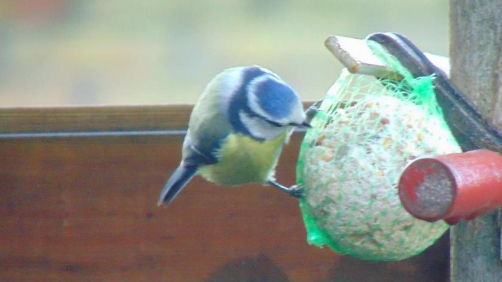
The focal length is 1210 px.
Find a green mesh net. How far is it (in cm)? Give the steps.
Pixel: (370, 164)
Edges: (354, 256), (390, 56)
Size in the image = sqrt((390 - 354)^2 + (256 - 56)^2) = 203 px
True size ≈ 8.6 cm
Depth = focal length * true size / size in the image = 1210 * 8.6 / 203 = 51.3 cm
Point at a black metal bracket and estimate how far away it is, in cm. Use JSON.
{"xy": [465, 113], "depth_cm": 50.4}
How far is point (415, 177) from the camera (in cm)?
43.5
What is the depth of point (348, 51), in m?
0.505
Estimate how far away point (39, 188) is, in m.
0.586
